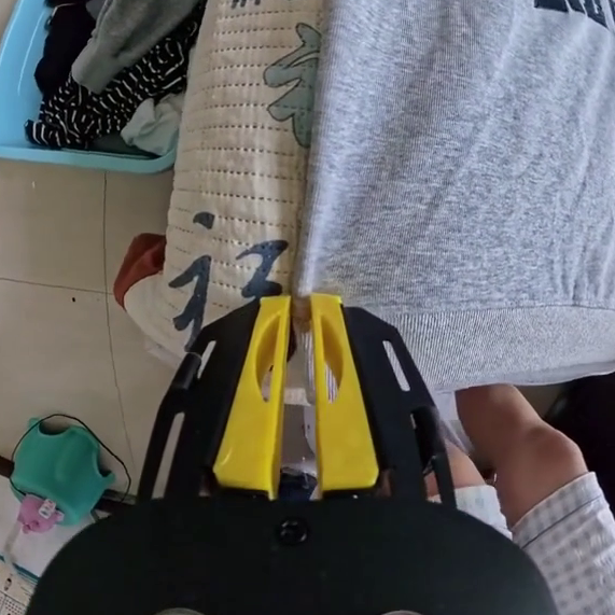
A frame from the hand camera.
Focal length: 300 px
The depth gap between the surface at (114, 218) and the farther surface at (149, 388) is 16.9 centimeters.
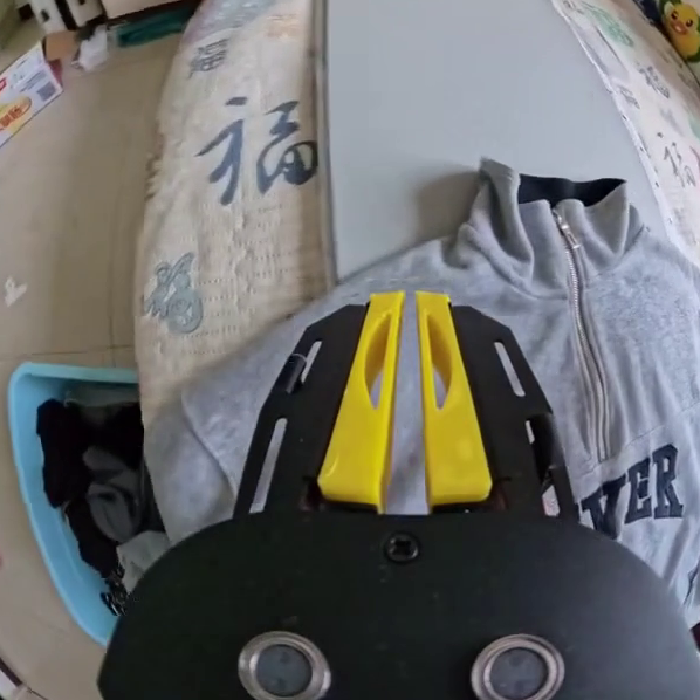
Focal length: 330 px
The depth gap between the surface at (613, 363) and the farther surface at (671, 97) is 8.7 centimeters.
